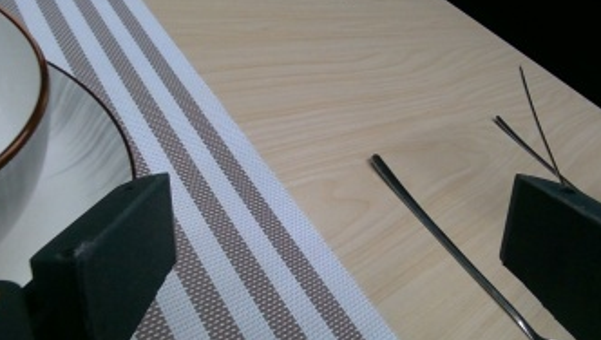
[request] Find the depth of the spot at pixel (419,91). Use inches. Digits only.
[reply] 13.9
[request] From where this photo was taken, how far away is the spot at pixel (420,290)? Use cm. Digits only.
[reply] 19.7
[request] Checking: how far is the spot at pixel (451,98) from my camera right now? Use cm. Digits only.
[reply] 36.6
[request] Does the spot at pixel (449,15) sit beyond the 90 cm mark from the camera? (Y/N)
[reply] N.
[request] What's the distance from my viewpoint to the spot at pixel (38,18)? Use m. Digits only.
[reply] 0.244
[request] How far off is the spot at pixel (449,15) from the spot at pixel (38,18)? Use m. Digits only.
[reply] 0.507
